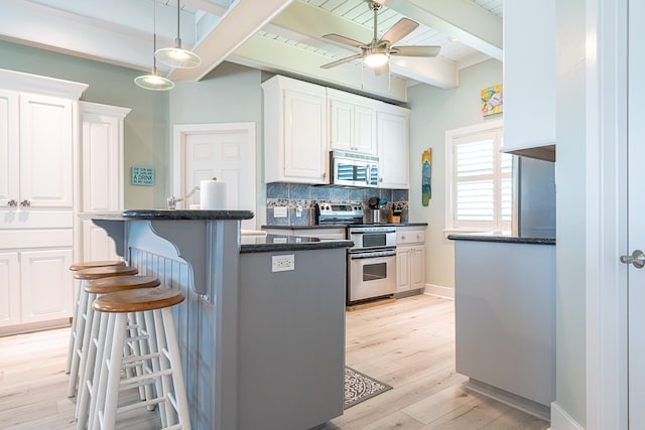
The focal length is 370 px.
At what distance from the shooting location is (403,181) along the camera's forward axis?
5.27 m

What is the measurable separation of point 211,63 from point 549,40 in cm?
306

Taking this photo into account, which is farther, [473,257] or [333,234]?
[333,234]

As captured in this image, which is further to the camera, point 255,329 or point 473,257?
point 473,257

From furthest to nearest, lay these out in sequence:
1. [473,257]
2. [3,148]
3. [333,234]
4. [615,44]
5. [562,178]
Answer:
[333,234]
[3,148]
[473,257]
[562,178]
[615,44]

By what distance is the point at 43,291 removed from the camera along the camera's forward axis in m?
3.27

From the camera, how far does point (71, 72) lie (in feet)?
12.2

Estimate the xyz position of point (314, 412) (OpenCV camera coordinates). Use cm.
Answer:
(-4, 92, 172)

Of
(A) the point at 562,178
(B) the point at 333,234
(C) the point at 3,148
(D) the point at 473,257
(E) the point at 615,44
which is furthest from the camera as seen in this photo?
(B) the point at 333,234

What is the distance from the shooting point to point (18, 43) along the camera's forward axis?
3418 mm

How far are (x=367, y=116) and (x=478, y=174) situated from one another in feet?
5.17

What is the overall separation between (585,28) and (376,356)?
7.55 feet

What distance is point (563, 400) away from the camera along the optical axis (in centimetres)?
172

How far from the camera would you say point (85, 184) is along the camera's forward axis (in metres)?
3.55

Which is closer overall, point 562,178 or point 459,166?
point 562,178

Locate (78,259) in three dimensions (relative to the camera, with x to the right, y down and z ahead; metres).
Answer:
(-2.25, 0.41, 3.43)

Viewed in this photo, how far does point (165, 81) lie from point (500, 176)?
3.63 meters

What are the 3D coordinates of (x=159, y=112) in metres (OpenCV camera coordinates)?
(-1.85, -1.17, 4.22)

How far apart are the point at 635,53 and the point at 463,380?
6.38ft

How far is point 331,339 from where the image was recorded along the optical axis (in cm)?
177

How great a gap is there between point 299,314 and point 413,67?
141 inches

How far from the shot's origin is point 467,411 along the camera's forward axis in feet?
6.57

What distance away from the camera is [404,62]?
4.20m
